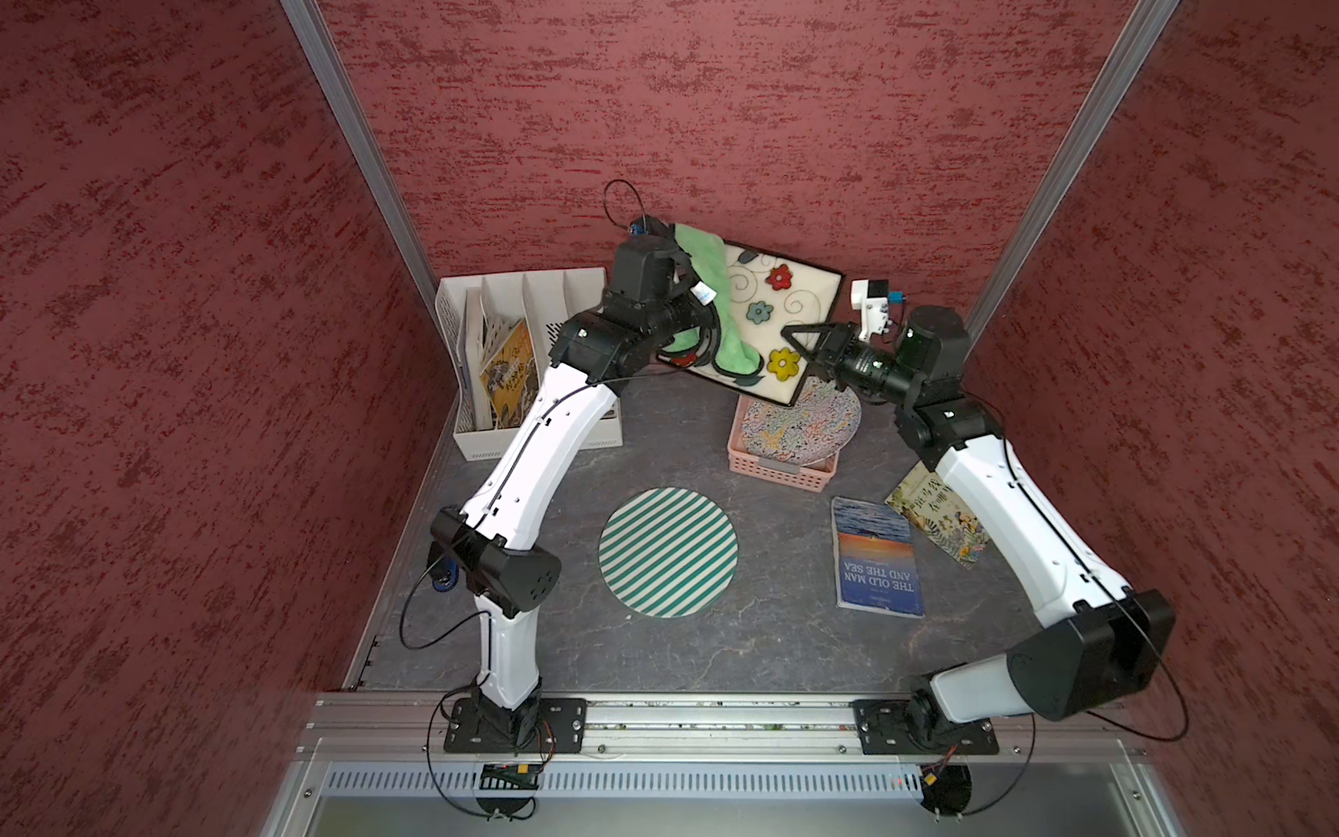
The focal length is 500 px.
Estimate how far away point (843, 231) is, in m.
0.98
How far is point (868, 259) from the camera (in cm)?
103.4
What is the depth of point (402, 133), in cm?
85.1
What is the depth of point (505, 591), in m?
0.47
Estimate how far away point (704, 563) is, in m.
0.92
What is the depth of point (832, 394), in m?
1.09
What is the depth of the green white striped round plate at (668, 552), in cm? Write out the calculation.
Endpoints: (621, 599), (716, 504)
Real size: about 24.9 cm
Size in pixels = sqrt((716 - 621)^2 + (599 - 504)^2) = 134 px
Depth = focal length * real size / size in pixels = 500 * 24.9 / 134 = 92.9 cm
